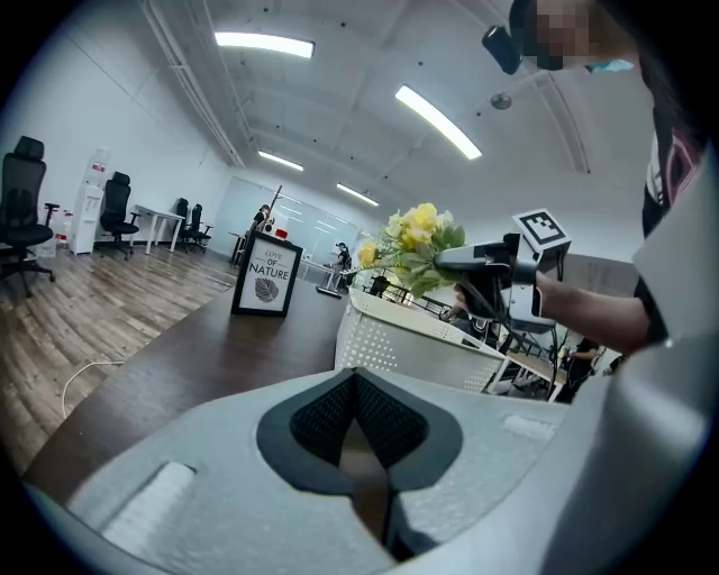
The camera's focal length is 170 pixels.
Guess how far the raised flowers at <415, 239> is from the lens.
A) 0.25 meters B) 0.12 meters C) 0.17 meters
A)

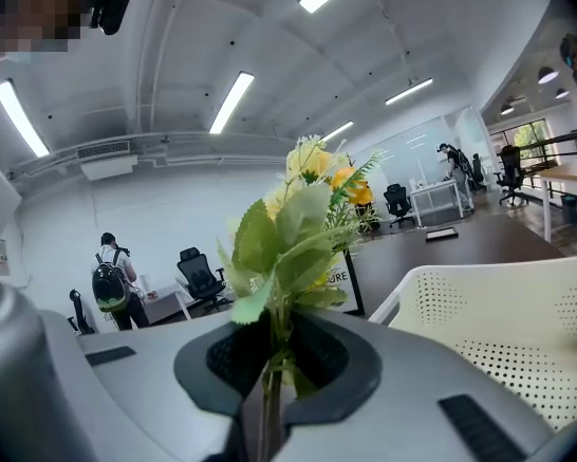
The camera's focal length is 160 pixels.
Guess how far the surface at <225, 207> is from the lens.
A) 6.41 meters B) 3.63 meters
B)

